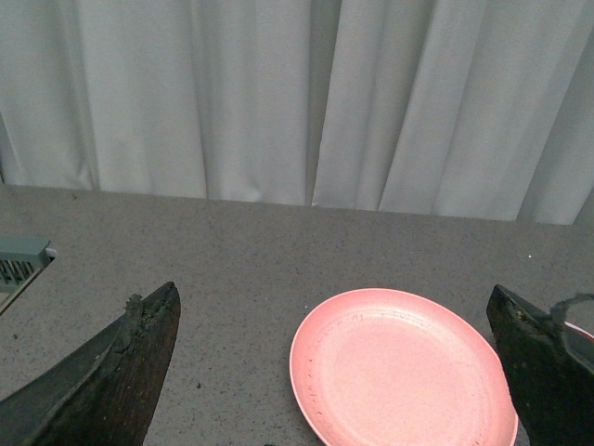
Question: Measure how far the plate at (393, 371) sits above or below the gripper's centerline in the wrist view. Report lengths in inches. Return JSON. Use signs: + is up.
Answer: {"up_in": -10.6}

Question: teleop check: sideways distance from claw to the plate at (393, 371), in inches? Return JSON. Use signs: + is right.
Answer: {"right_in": 3.7}

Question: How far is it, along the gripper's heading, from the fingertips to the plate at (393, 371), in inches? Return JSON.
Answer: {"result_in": 7.5}

